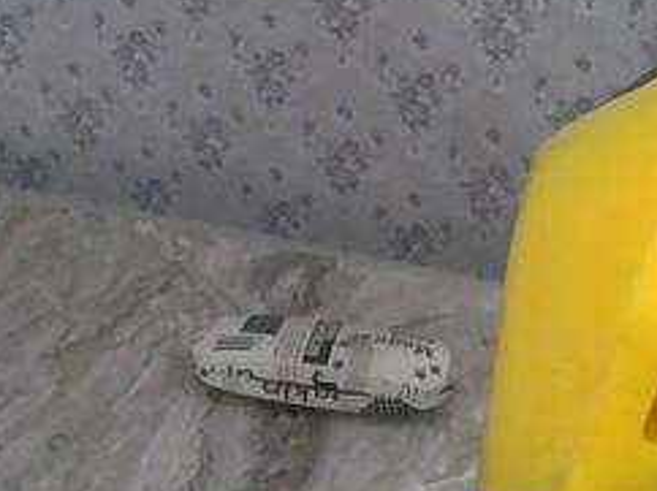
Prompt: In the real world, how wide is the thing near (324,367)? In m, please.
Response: 0.055

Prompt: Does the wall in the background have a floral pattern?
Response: Yes, it has a repeating pattern of flowers.

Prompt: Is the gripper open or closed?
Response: Can't tell from this view

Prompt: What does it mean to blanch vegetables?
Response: Boil briefly, then cool in ice water

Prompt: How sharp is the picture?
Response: Somewhat blurry and low resolution

